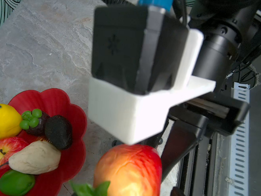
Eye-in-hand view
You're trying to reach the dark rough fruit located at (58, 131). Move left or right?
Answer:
Left.
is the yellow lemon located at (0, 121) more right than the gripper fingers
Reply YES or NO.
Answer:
NO.
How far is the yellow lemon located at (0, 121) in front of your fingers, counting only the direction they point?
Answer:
~186 millimeters.
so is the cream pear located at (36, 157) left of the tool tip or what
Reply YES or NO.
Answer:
YES.
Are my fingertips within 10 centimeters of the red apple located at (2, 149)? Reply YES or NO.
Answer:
NO.
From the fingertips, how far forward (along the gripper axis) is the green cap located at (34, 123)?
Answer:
~202 millimeters.
